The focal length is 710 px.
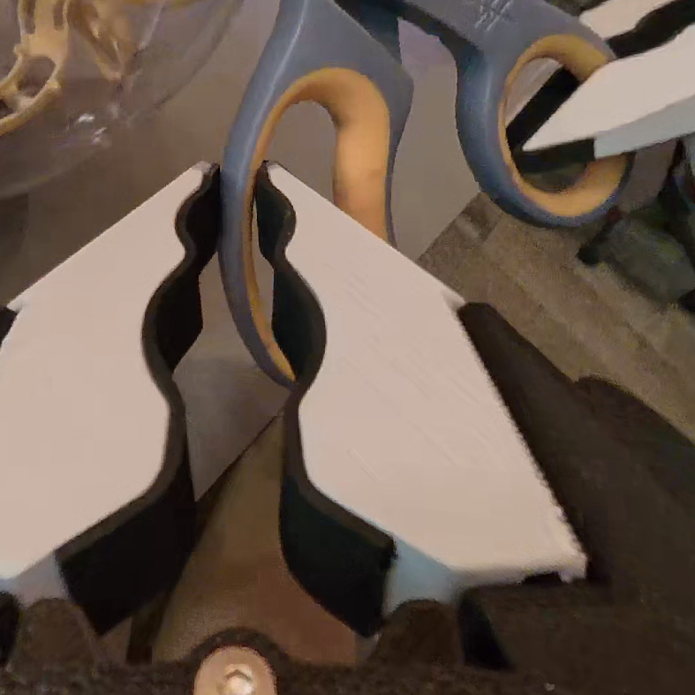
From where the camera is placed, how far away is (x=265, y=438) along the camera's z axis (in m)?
0.23

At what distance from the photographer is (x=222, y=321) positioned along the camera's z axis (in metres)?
0.24

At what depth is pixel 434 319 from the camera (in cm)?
9.6

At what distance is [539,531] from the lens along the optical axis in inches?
2.94

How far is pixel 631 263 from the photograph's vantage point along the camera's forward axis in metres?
2.19

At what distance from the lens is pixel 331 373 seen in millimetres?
87

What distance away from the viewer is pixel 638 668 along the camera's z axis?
0.07 metres
